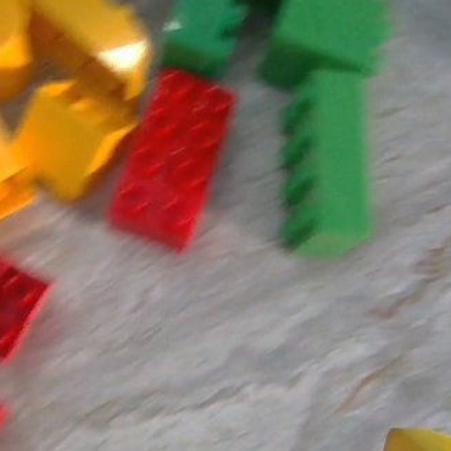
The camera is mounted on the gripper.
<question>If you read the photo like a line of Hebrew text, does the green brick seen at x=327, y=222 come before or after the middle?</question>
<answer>before</answer>
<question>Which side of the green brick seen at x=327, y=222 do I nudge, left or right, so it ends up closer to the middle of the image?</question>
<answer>right</answer>
